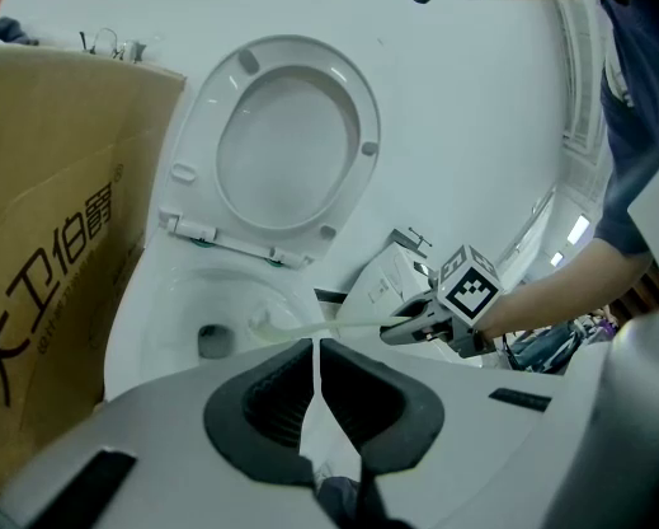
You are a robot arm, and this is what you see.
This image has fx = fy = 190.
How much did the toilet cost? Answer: I can't tell the toilet's price from the photo.
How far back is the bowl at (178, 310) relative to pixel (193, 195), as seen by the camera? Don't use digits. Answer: four centimetres
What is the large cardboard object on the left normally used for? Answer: Packing and shipping goods
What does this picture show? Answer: A wide-angle view from a gripper shows a white toilet with its lid raised, a pale-handled tool held in the bowl by another gripper, a cardboard box on the left and a person's arm on the right.
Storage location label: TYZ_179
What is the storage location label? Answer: The storage location label is TYZ_179.
